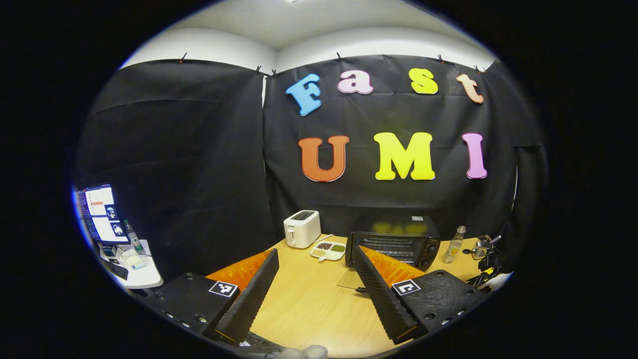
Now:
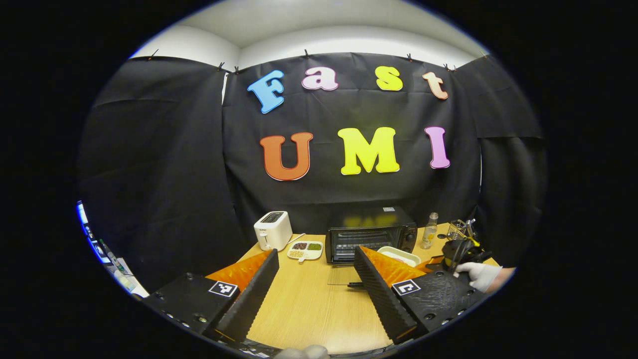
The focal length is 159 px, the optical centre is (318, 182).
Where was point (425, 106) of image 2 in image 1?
[462, 110]
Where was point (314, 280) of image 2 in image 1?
[328, 281]
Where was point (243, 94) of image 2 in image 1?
[282, 97]
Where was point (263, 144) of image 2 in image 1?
[302, 145]
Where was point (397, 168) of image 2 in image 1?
[432, 176]
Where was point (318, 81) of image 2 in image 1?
[353, 84]
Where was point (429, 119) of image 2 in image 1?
[467, 125]
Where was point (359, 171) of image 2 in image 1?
[394, 177]
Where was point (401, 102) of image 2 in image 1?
[437, 107]
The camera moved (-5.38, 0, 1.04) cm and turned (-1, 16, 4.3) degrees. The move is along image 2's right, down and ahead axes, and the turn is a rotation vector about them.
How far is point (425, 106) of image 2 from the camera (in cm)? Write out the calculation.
Match in image 1: (462, 110)
Lens distortion: too large to triangulate
Depth by eye ≈ 72.3 cm
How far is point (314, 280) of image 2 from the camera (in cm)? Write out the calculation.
Match in image 1: (328, 281)
Lens distortion: too large to triangulate
Depth by eye ≈ 44.4 cm
